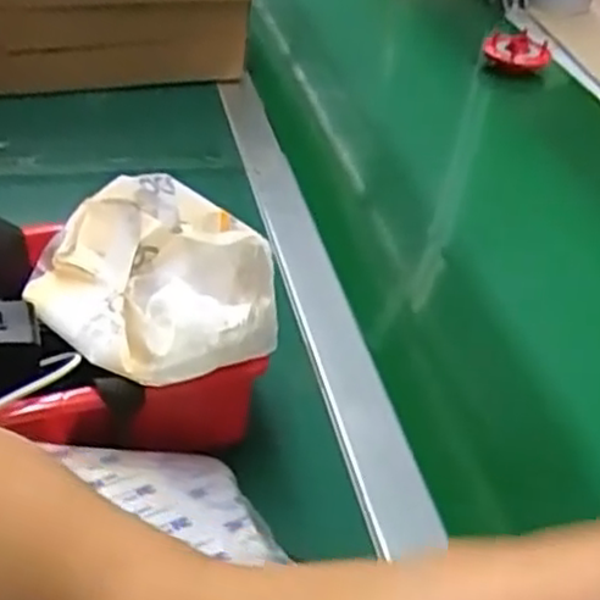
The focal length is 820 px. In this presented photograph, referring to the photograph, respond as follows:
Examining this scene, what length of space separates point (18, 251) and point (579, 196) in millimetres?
680

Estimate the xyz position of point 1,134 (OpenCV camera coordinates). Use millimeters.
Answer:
(-295, -164, 798)

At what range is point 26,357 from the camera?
43.6cm

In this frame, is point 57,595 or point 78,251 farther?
point 78,251

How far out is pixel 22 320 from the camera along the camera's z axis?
1.468 feet

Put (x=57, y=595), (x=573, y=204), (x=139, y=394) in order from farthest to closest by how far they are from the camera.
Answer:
(x=573, y=204)
(x=139, y=394)
(x=57, y=595)

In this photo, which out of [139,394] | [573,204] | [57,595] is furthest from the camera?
[573,204]

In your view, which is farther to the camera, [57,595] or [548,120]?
[548,120]

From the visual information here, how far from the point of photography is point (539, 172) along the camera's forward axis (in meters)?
1.011

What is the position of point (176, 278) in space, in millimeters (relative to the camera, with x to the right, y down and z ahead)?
(-67, -12, 443)

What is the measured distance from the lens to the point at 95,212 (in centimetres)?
53.5

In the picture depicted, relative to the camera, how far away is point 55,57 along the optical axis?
0.847 m

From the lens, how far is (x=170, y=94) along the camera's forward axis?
90.1cm

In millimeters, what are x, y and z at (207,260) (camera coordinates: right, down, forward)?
(-50, -21, 443)

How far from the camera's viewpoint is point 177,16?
87.2 centimetres

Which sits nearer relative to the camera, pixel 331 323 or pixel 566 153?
pixel 331 323

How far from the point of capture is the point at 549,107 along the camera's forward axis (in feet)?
3.417

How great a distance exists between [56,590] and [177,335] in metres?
0.246

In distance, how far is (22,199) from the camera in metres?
0.733

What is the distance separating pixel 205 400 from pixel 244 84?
1.744ft

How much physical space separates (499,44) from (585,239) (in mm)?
304

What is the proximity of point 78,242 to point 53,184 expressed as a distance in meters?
0.244
